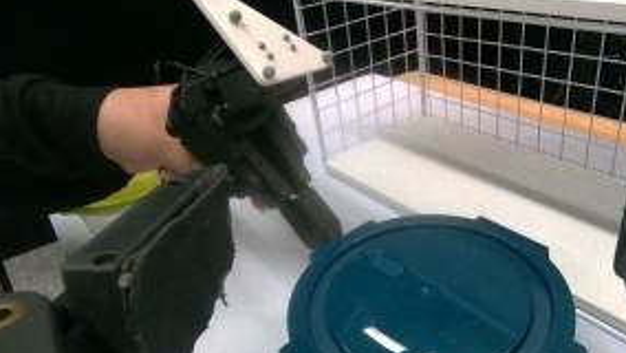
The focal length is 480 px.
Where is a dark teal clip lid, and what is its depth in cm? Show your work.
Position in the image: (433, 349)
Edge pixels: (290, 323), (574, 326)
Apparent span = √((574 − 290)² + (326 − 323)²) = 284 px
Real span ≈ 13.7 cm
Distance = focal length × real span / apparent span = 480 × 13.7 / 284 = 23.2 cm
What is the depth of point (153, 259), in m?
0.07
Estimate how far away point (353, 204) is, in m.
0.46
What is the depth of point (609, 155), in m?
0.48
